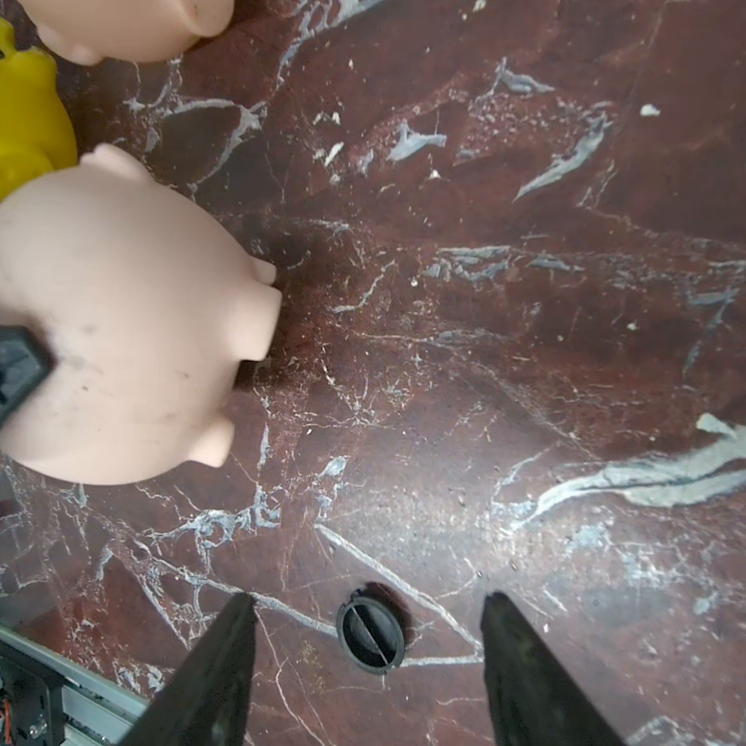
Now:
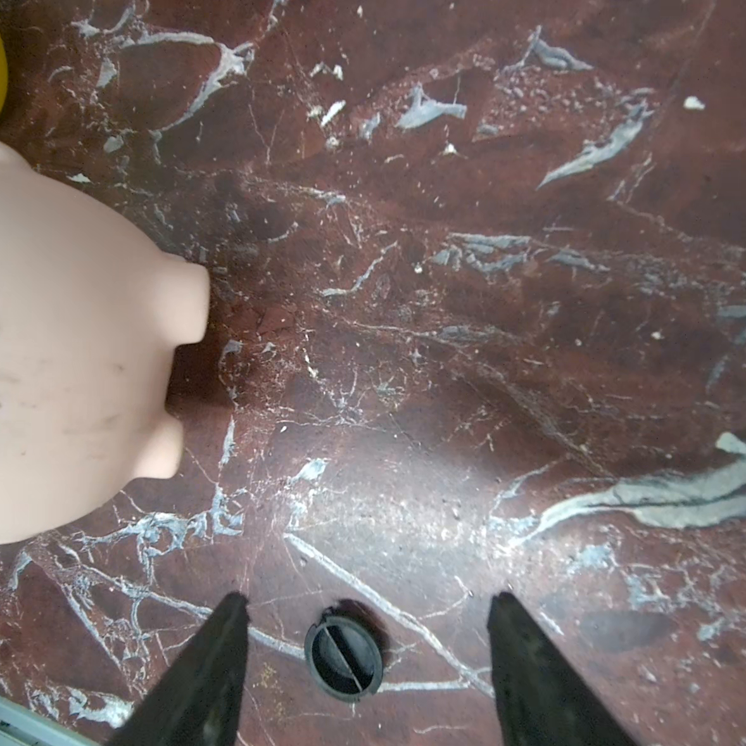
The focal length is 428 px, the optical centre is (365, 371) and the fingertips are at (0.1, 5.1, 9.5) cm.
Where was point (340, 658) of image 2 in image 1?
[368, 635]
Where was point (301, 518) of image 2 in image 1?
[328, 510]
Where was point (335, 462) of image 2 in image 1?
[354, 459]
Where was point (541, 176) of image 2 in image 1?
[516, 190]
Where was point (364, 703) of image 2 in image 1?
[391, 676]
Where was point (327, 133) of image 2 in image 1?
[330, 172]
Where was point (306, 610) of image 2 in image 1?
[337, 592]
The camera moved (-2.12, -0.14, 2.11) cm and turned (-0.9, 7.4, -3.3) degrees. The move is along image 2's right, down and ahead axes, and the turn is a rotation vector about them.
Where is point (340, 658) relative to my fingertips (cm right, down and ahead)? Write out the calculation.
Same point in image 1: (368, 635)
Lens distortion: small
Corrected for the turn = (368, 635) rotated by (0.9, -7.4, 3.3) degrees = (298, 626)
Parallax in x = 298 − 340 = -42 px
Pixels from centre = 298 − 365 = -67 px
Depth = (focal length × move right − pixels from centre × move ahead) / parallax = (428 × (-2.12) − (-67) × 2.11) / (-42) = (-907.36 − (-141.37)) / (-42) = -765.99 / (-42) = 18.2 cm
Right of the camera ≈ -1.0 cm
Down from the camera ≈ 11.4 cm
From the fingertips = (right, down, depth) − fingertips = (-1.0, 11.4, 18.2) − (0.1, 5.1, 9.5) = (-1.1, 6.3, 8.7) cm
Is that point where the fingertips would close? no
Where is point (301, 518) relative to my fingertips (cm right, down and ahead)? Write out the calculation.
Same point in image 1: (328, 510)
Lens distortion: small
Corrected for the turn = (328, 510) rotated by (0.9, -7.4, 3.3) degrees = (264, 501)
Parallax in x = 264 − 301 = -37 px
Pixels from centre = 264 − 365 = -101 px
Depth = (focal length × move right − pixels from centre × move ahead) / parallax = (428 × (-2.12) − (-101) × 2.11) / (-37) = (-907.36 − (-213.11)) / (-37) = -694.25 / (-37) = 18.8 cm
Right of the camera ≈ -2.8 cm
Down from the camera ≈ 6.0 cm
From the fingertips = (right, down, depth) − fingertips = (-2.8, 6.0, 18.8) − (0.1, 5.1, 9.5) = (-2.9, 0.9, 9.3) cm
Is that point where the fingertips would close? no
